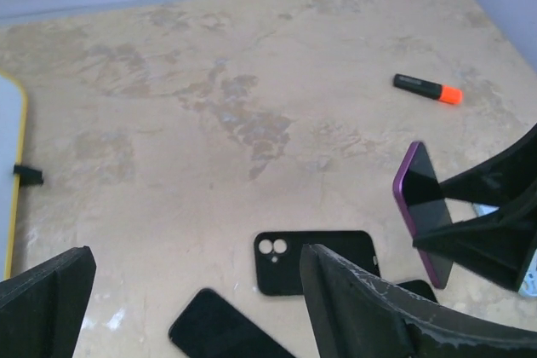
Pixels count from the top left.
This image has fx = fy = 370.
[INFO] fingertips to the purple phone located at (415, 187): 25.3 centimetres.
